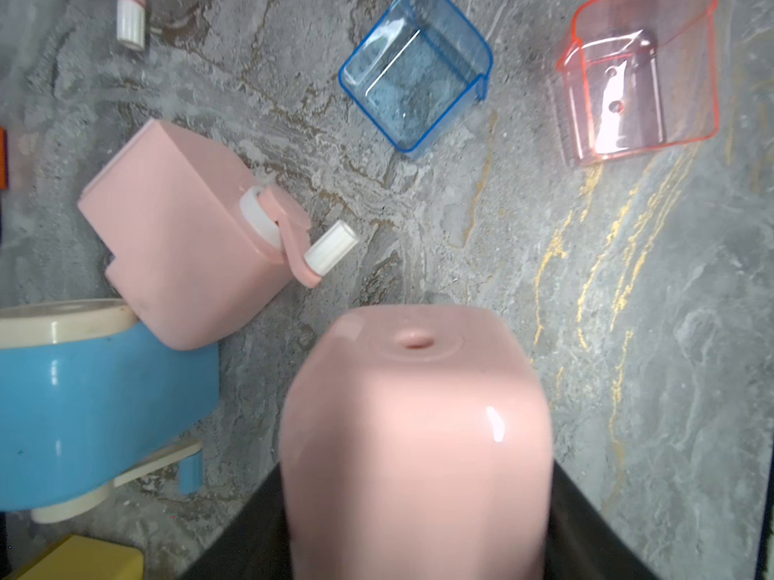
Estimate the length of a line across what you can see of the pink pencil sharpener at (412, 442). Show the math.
True span ≈ 5.5 cm
Edge pixels: (279, 442), (552, 442)
Span in the image = 552 - 279 = 273 px
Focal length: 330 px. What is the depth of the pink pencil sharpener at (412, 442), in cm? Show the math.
Depth = focal length · true span / span in the image = 330 · 5.5 / 273 = 6.6 cm
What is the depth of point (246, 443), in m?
0.20
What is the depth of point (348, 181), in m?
0.18
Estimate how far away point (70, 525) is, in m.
0.21
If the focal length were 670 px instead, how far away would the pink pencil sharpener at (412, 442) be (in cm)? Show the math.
Depth = focal length · true span / span in the image = 670 · 5.5 / 273 = 13.5 cm
